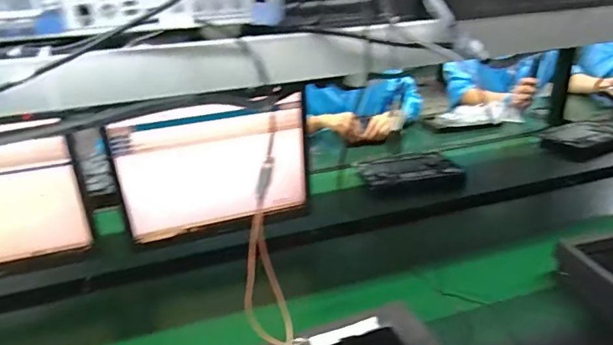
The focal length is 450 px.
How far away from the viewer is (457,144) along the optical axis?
4.805 ft

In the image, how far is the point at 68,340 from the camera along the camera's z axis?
31.89 inches

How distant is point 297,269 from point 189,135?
1.228 feet

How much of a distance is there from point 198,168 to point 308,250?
1.000ft

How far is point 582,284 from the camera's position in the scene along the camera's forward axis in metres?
0.672

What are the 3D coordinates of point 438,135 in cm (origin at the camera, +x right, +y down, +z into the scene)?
(45.0, -12.7, 153.2)

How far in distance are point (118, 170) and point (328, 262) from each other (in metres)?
0.482

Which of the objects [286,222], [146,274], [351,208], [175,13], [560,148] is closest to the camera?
[175,13]

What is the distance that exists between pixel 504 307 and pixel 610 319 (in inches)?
5.32

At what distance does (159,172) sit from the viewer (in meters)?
0.814

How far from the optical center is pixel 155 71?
1.535ft

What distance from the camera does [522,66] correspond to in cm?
163.0

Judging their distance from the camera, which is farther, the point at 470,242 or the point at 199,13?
the point at 470,242

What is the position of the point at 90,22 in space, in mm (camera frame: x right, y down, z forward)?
(-210, -146, 438)

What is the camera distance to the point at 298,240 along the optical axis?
37.82 inches

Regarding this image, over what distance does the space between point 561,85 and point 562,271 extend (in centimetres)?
90.8

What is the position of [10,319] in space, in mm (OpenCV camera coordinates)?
(-516, 256, 787)

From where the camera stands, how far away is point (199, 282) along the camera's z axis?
882 millimetres

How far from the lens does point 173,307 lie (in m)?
0.868

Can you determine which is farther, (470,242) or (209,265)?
(470,242)

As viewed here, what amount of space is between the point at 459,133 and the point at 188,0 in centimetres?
122.5

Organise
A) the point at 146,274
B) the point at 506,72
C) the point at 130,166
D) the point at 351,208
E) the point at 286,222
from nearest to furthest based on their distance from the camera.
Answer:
the point at 130,166, the point at 146,274, the point at 286,222, the point at 351,208, the point at 506,72

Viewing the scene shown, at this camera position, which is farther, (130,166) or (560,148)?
(560,148)
